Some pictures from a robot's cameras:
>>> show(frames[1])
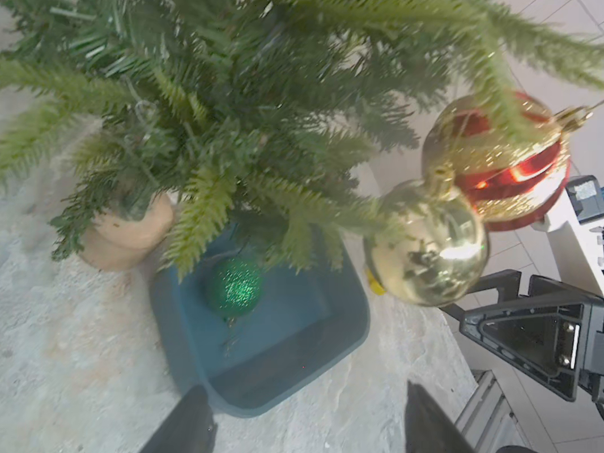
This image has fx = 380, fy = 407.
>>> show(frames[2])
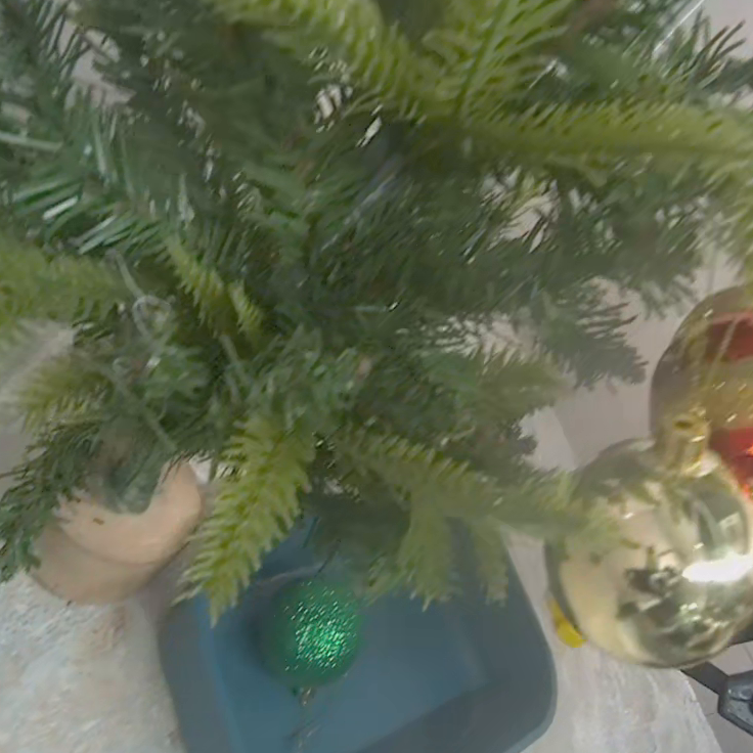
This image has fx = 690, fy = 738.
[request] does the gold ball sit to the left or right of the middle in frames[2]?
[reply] Right.
